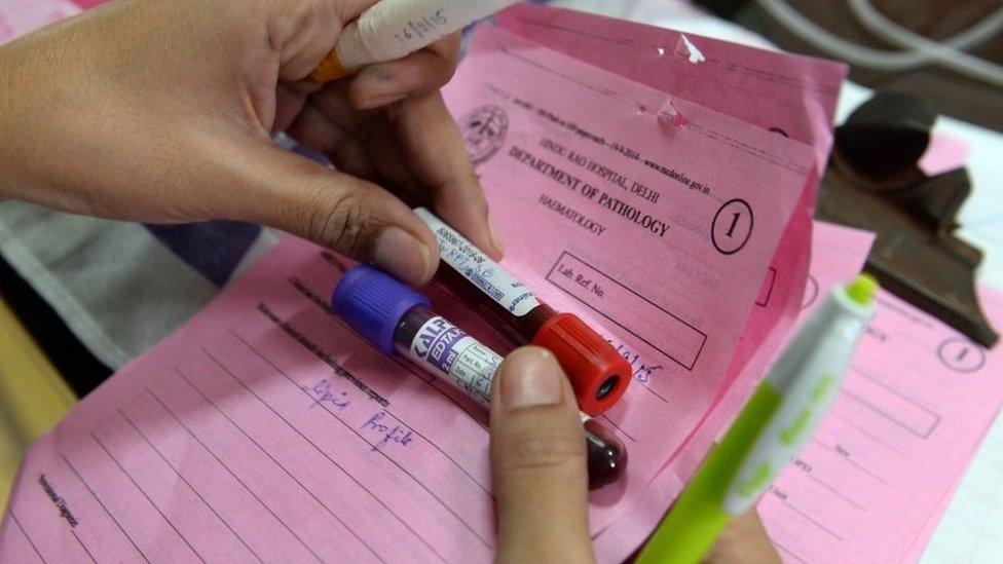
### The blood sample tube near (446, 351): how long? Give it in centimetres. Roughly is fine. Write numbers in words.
eight centimetres

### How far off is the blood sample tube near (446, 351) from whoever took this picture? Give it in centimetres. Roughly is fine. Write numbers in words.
nineteen centimetres

